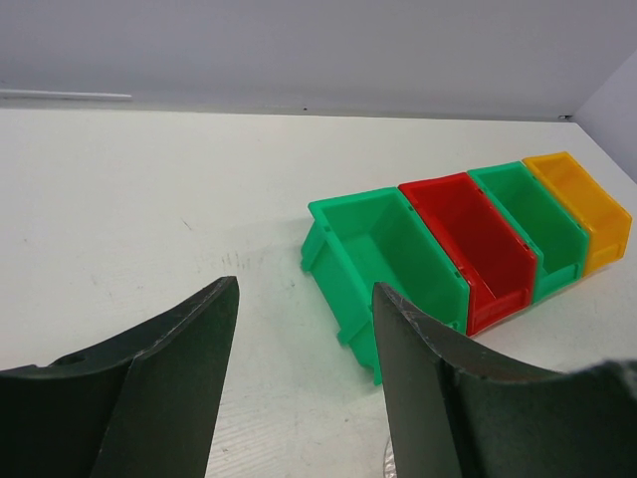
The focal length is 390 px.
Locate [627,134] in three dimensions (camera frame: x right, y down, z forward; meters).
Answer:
(0.684, -0.238, 0.850)

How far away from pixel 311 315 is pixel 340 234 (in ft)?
0.357

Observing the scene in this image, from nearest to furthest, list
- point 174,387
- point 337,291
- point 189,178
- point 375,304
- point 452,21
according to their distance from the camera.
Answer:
point 174,387, point 375,304, point 337,291, point 189,178, point 452,21

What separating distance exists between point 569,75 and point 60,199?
0.950 metres

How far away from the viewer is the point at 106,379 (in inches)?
2.36

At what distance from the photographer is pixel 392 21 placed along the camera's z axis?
575 millimetres

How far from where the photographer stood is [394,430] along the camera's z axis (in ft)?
0.345

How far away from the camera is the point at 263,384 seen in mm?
356

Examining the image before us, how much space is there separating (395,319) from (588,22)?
875 millimetres

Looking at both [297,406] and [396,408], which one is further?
[297,406]

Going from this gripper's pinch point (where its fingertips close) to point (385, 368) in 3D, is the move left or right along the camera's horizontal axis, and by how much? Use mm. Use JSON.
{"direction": "right", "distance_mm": 26}

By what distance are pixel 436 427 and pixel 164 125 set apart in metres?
0.519

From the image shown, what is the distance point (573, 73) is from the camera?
0.815m

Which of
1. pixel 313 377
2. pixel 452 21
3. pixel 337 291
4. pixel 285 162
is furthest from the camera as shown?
pixel 452 21

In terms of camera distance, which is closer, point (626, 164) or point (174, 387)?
point (174, 387)

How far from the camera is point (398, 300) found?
11.9cm

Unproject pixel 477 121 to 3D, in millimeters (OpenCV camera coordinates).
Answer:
(313, -237, 758)

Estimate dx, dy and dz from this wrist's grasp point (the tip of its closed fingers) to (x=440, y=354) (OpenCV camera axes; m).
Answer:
(0.030, 0.005, -0.070)

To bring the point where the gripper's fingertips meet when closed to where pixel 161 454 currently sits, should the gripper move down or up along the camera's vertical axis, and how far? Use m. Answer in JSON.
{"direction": "down", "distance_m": 0.027}

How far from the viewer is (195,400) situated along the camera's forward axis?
102 millimetres

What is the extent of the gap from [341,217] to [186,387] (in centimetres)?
34.7

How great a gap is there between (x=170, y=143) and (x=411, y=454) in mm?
482

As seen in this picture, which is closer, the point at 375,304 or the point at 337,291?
the point at 375,304

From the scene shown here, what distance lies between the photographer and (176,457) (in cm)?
8.9

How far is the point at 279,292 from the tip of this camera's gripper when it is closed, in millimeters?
271

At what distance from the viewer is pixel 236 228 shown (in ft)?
1.462

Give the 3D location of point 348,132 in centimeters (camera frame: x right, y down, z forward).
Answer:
(5.1, -17.3, 61.3)
